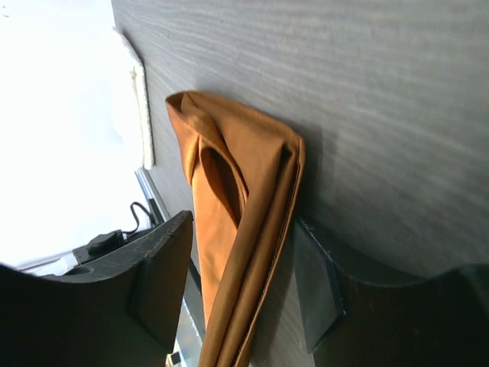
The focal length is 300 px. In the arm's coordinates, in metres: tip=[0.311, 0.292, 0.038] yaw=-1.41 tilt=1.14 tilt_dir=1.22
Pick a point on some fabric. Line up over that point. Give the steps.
Fabric: pixel (243, 158)
Going straight down, the gripper lands at: (241, 218)
Error right in the picture: about -0.012 m
Error up in the picture: about 0.027 m
Picture right, in the arm's axes = (cos(yaw), sin(yaw)) = (cos(-1.41), sin(-1.41)) = (0.160, -0.987)
Picture up, in the arm's axes = (-sin(yaw), cos(yaw)) = (0.987, 0.160)
Move = error right * picture right + error up * picture up = -0.012 * (0.160, -0.987) + 0.027 * (0.987, 0.160) = (0.025, 0.016) m
Goal = tip + move = (0.311, 0.292) + (0.025, 0.016) = (0.336, 0.308) m
Distance to move = sqrt(0.025^2 + 0.016^2) = 0.030 m
Lined up already (within 0.02 m)? 0.030 >= 0.02, so no
